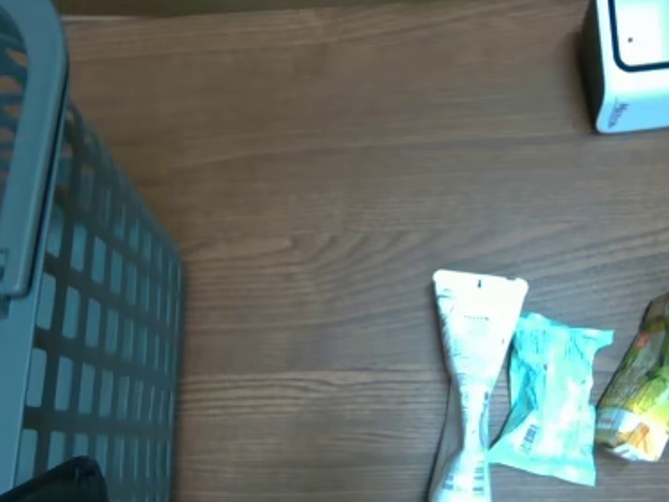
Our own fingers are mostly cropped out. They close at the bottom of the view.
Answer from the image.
- For the next grasp on the basket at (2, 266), shift left or shift right?
- Left
- Is the yellow-green packet located on the left relative to the gripper in this image? True or false?
- False
- If the end effector travels 490 mm straight along where it's pointed, does it stop short of the yellow-green packet? True or false?
- False
